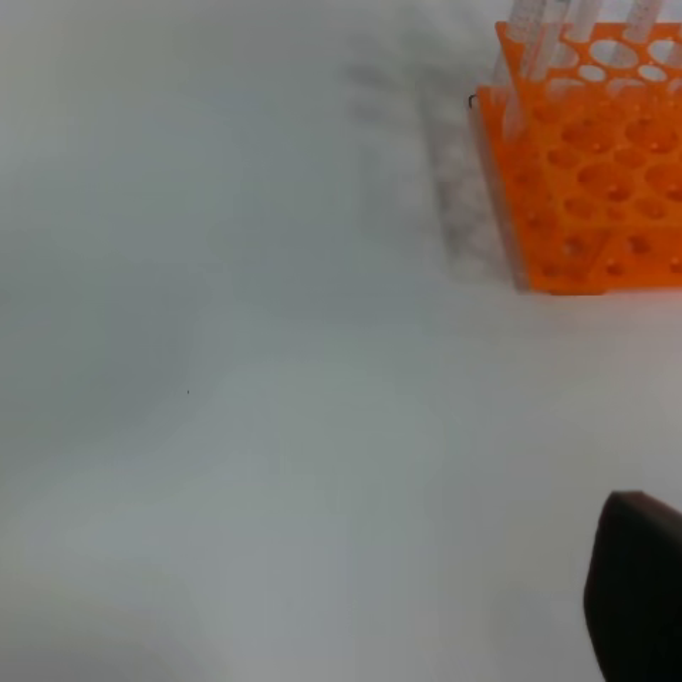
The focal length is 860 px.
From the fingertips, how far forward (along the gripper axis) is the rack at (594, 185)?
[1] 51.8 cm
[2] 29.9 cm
[2] 29.9 cm

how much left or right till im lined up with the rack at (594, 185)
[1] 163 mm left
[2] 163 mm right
[2] 163 mm right

